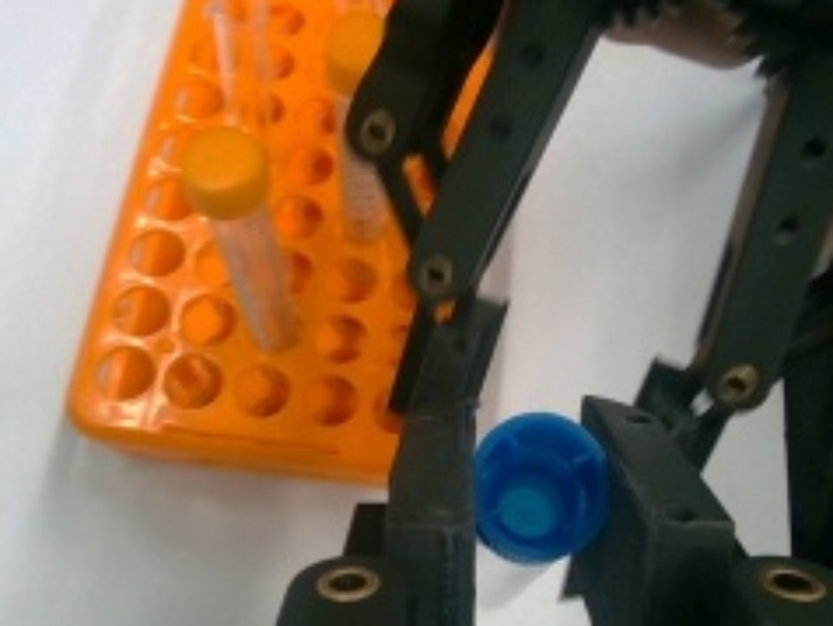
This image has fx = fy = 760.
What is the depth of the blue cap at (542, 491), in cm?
9.3
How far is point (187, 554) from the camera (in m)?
0.277
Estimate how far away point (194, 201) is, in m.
0.181
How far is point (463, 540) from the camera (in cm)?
7.7
